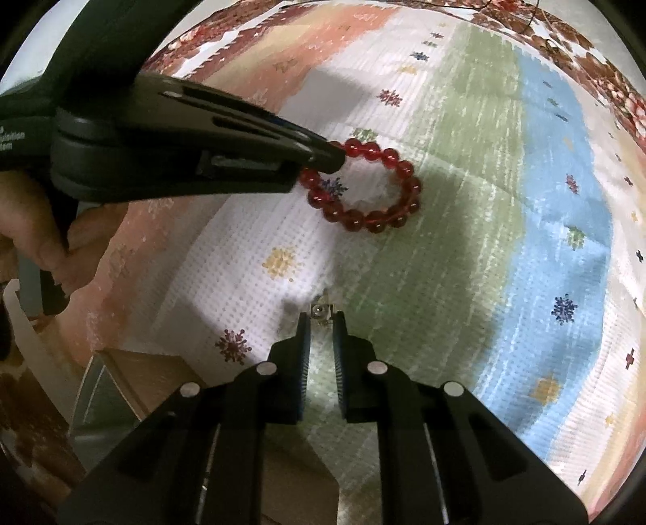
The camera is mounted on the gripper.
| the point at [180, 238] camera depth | 6.4 in |
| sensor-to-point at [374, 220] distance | 5.6 in |
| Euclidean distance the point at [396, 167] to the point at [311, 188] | 2.3 in |
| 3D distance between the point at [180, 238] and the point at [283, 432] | 5.9 in |
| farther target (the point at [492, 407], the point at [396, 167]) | the point at [396, 167] |
